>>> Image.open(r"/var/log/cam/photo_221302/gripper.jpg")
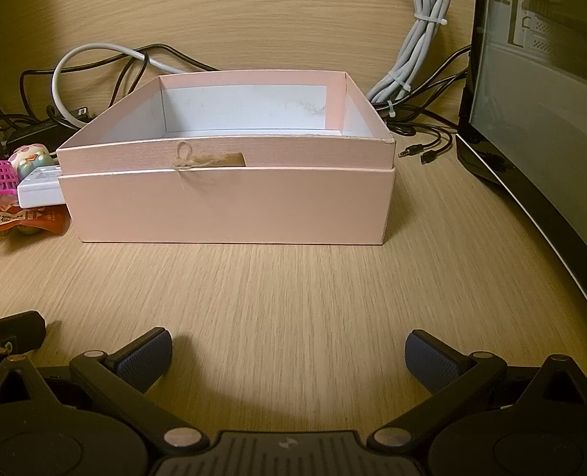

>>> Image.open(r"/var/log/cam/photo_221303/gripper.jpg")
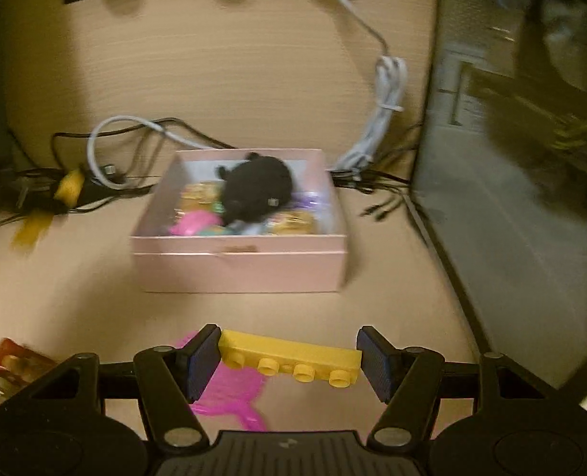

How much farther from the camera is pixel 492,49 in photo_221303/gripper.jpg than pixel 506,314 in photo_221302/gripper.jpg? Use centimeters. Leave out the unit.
7.5
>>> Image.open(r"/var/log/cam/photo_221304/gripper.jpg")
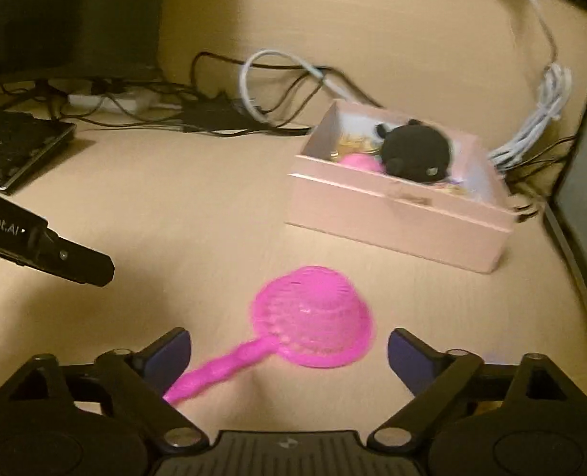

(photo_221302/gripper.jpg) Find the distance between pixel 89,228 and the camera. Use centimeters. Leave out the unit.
20.5
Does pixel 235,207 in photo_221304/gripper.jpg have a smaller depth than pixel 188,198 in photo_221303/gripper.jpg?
yep
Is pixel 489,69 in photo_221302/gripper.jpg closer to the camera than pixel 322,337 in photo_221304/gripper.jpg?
nope
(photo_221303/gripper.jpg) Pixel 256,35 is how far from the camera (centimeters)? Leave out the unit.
41.5
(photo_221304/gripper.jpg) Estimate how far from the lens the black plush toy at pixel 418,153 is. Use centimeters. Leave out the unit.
37.8
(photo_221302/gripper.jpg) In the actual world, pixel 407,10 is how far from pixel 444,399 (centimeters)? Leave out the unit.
40.9
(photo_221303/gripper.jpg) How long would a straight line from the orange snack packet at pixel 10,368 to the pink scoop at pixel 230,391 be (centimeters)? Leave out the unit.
20.5
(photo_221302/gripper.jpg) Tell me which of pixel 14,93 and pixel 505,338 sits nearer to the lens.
pixel 505,338
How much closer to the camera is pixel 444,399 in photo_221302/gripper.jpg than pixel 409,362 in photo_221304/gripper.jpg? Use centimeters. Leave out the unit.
4.2
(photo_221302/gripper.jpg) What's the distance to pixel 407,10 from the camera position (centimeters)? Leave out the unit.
33.1
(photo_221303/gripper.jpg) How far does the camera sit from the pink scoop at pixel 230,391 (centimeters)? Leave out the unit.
26.5
